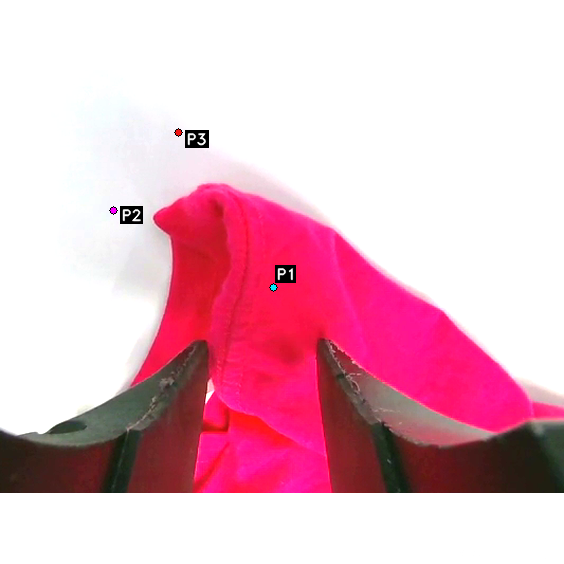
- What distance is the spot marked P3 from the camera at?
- 0.141 meters
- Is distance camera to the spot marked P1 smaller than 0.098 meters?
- No
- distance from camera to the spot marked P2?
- 0.144 meters
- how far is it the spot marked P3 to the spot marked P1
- 0.062 meters
